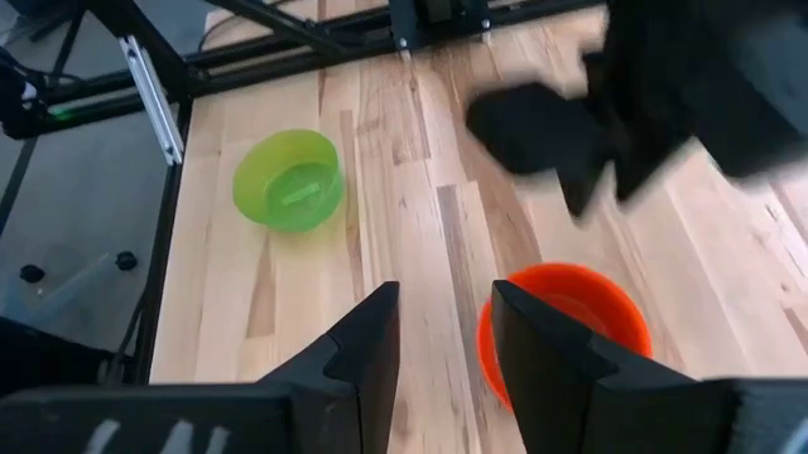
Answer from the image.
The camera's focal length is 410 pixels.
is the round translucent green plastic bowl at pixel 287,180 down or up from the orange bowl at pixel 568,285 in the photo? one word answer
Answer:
Up
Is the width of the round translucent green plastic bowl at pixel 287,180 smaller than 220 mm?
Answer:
Yes
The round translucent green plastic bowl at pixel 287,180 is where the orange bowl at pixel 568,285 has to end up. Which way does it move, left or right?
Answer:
Left
